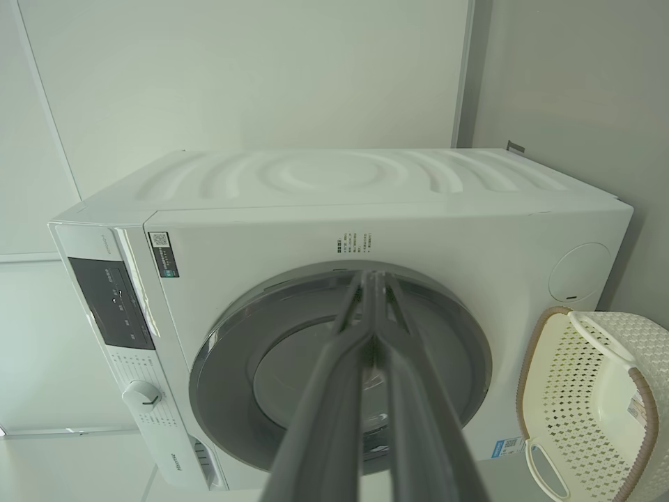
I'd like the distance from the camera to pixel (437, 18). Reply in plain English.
It's roughly 85.4 centimetres from the lens.

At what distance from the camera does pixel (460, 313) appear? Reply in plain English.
Somewhere near 46.3 centimetres.

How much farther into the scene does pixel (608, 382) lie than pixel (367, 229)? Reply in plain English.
Just about 10.1 centimetres.

